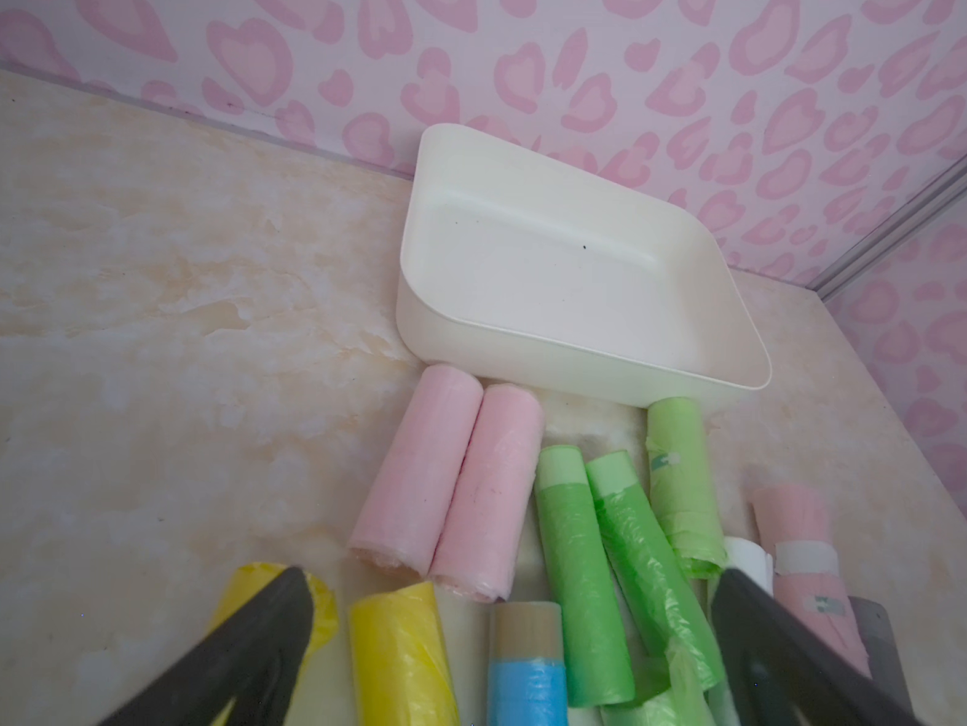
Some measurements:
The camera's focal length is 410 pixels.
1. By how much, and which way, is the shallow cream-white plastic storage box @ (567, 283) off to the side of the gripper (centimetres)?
right by 6.4 cm
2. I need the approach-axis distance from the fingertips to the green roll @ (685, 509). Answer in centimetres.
approximately 16.9 cm
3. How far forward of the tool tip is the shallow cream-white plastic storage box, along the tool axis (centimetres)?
approximately 39.3 cm
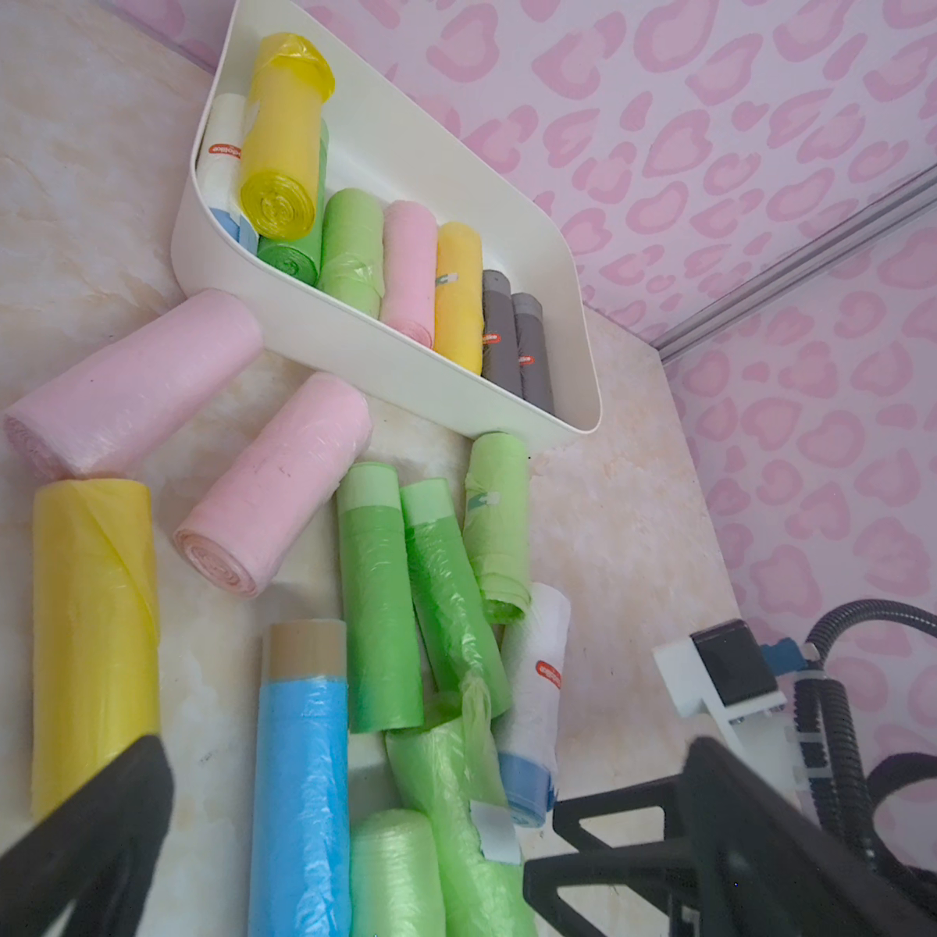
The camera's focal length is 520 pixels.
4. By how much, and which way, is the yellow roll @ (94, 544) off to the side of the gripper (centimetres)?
left by 13.5 cm
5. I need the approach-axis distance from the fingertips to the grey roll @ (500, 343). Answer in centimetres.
approximately 40.5 cm
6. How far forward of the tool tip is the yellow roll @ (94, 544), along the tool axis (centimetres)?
approximately 11.6 cm
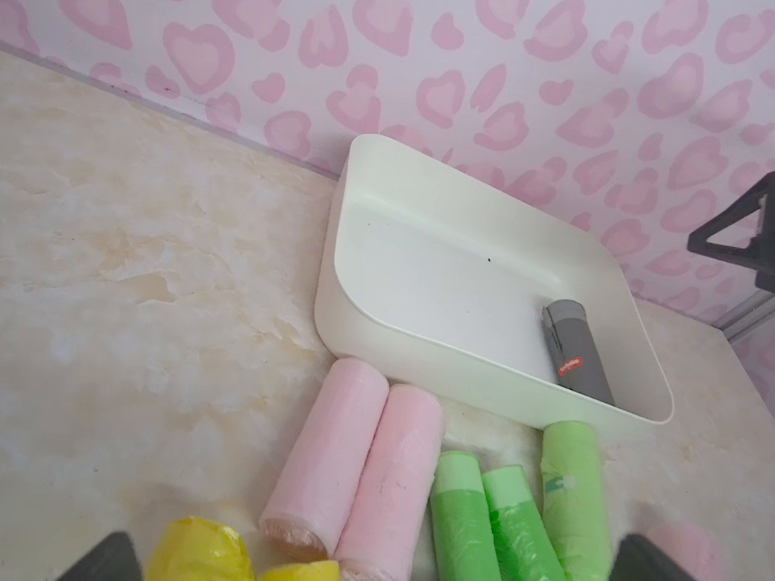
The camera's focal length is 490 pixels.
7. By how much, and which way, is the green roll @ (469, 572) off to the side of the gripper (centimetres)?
right by 6.2 cm
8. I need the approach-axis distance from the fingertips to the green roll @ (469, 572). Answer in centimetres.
approximately 14.1 cm
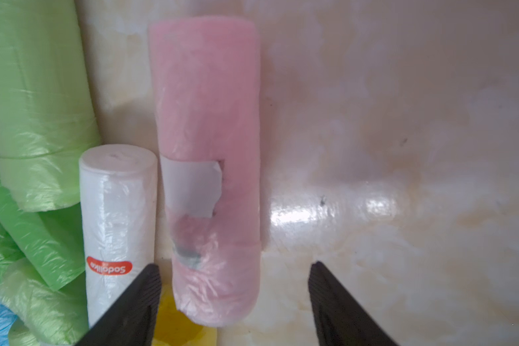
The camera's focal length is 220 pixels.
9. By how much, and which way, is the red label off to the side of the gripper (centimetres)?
left by 7.9 cm
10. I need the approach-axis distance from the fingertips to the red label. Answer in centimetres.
approximately 2.9 cm
